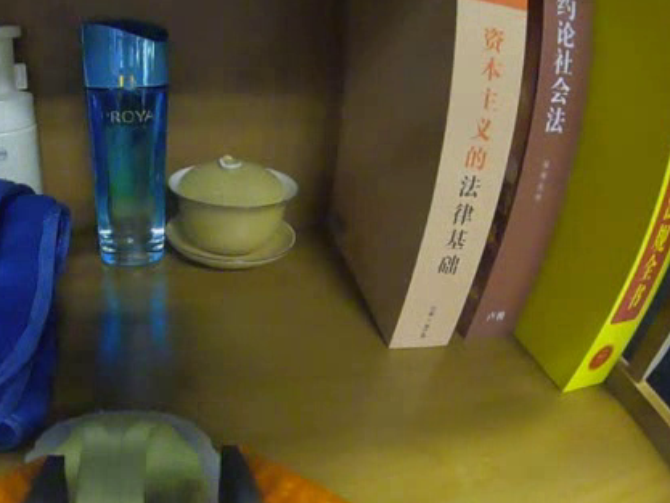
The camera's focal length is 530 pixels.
(1) So how far away from us is the wooden table at column 378, row 412 in this picture (metres)?
Solution: 0.250 m.
(2) Now determine: point column 280, row 24 or point column 8, row 214, which is farther from the camera?
Solution: Point column 280, row 24.
(3) Guess how far point column 458, row 198 is from the lens. Answer in metres.
Solution: About 0.261 m from the camera.
(4) i need the depth for point column 10, row 360
Answer in metres.
Solution: Approximately 0.171 m.
(5) How far into the scene is point column 140, row 13, counting from the camera (metres)?
Solution: About 0.311 m from the camera.
